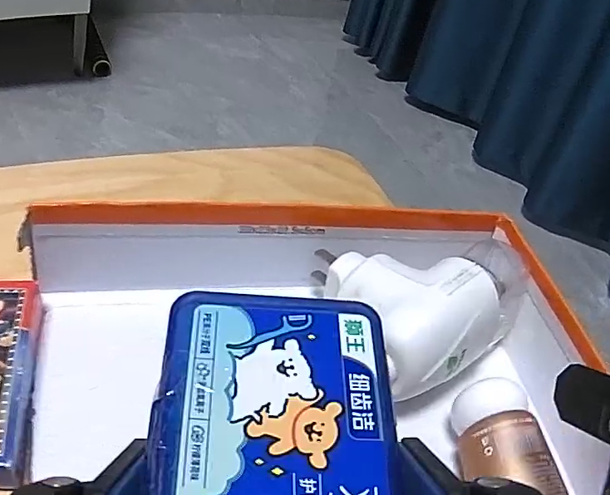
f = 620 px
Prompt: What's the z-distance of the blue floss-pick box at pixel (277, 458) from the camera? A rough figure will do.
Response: 132mm

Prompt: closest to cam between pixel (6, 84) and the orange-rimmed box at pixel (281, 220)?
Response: The orange-rimmed box at pixel (281, 220)

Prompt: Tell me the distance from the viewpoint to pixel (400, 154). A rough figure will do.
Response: 1258mm

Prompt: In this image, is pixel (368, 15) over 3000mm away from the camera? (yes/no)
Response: No

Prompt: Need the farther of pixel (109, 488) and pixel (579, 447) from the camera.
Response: Pixel (579, 447)

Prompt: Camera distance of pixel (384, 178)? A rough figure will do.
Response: 1164mm

